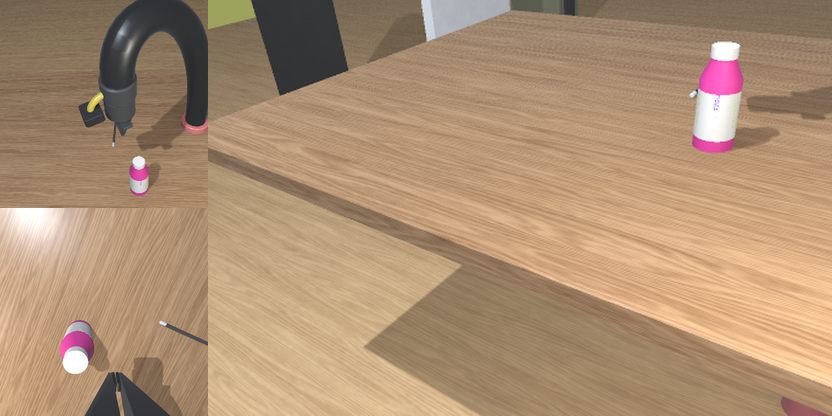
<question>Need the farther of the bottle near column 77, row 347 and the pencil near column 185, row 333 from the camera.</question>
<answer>the pencil</answer>
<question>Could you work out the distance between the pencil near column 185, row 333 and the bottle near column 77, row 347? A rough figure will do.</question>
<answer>24 cm</answer>
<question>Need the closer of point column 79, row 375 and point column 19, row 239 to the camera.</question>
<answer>point column 19, row 239</answer>
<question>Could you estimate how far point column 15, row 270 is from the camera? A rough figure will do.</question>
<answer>28 cm</answer>
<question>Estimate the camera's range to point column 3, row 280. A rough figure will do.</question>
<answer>28 cm</answer>
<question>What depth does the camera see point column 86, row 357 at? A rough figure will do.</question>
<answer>19 cm</answer>
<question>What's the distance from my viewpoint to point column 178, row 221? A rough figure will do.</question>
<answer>30 cm</answer>
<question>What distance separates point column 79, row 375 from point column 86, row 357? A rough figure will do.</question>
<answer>16 cm</answer>
